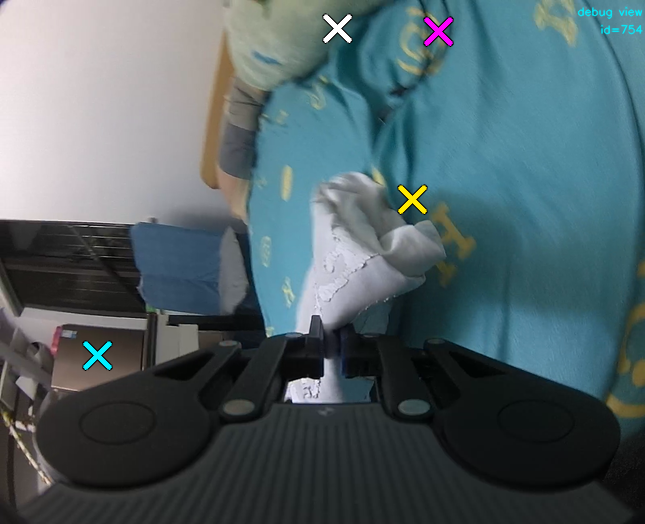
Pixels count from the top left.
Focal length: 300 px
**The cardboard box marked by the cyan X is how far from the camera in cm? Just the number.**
160.5

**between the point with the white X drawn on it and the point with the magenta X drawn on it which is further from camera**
point with the white X drawn on it

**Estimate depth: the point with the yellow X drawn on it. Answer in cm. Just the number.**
24.7

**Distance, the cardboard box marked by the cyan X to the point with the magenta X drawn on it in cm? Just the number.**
246.3

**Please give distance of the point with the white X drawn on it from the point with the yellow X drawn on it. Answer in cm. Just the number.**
26.9

